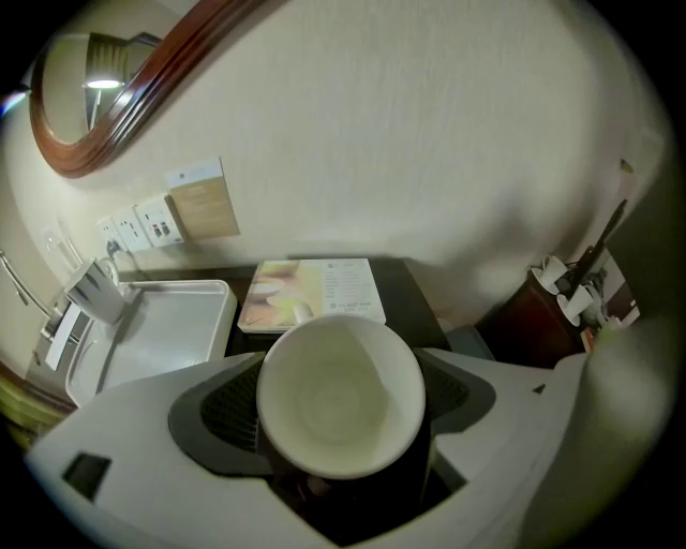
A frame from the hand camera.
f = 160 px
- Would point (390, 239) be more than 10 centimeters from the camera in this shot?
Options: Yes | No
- Yes
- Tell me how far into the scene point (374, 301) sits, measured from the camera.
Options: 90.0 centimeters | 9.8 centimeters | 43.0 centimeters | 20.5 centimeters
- 20.5 centimeters
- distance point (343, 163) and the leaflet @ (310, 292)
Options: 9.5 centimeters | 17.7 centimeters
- 17.7 centimeters
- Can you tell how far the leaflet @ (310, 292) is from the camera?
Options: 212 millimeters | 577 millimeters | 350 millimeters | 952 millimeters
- 212 millimeters
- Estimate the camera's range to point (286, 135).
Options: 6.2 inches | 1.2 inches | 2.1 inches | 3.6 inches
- 6.2 inches
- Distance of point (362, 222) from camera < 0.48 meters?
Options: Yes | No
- Yes
